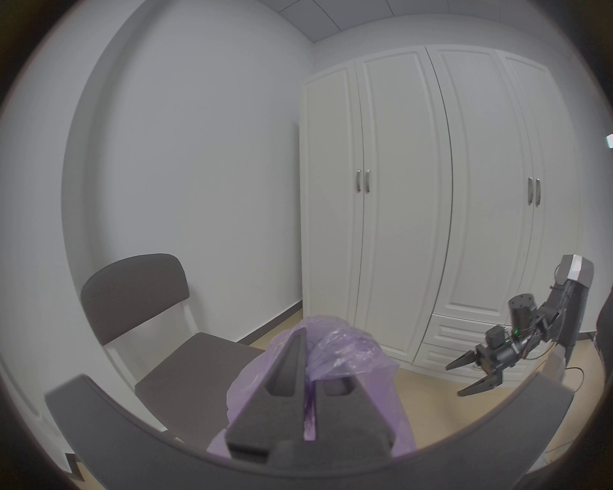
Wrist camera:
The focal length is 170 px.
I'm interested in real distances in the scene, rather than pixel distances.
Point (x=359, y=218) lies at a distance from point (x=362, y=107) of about 22.6 inches.
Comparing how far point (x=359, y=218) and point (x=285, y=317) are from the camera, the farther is point (x=285, y=317).
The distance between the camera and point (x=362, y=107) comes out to 25.8 inches.
